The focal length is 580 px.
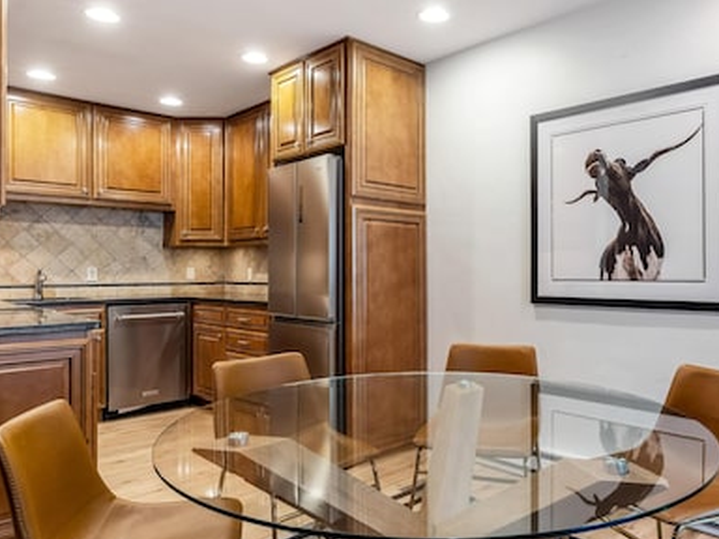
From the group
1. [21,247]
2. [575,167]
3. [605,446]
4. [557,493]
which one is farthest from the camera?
[21,247]

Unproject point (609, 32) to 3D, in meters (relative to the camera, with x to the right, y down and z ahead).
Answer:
(1.24, -1.17, 2.76)

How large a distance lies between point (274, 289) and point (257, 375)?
4.75 feet

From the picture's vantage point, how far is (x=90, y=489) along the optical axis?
172 centimetres

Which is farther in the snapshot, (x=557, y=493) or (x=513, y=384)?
(x=513, y=384)

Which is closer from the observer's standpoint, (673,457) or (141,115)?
(673,457)

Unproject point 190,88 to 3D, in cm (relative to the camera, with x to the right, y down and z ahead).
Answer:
(-120, -131, 444)

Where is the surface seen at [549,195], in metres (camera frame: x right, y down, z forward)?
(1.01, -0.39, 2.99)

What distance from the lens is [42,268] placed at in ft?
16.0

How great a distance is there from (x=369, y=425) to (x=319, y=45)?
240 cm

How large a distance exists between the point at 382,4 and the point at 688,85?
1.50 meters

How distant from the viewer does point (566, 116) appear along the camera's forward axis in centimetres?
292

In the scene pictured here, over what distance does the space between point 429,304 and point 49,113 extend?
10.4 ft

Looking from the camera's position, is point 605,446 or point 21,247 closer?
point 605,446

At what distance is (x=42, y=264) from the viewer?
4.89 m

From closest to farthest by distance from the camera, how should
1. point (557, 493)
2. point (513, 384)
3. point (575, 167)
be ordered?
point (557, 493) → point (513, 384) → point (575, 167)

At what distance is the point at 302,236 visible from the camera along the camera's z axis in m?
3.62

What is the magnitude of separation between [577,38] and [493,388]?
6.16ft

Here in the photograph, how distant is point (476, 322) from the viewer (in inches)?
134

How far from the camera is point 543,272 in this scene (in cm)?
302

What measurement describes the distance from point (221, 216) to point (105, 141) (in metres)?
1.02

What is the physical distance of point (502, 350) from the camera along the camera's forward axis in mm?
2625

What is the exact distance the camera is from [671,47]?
253 cm
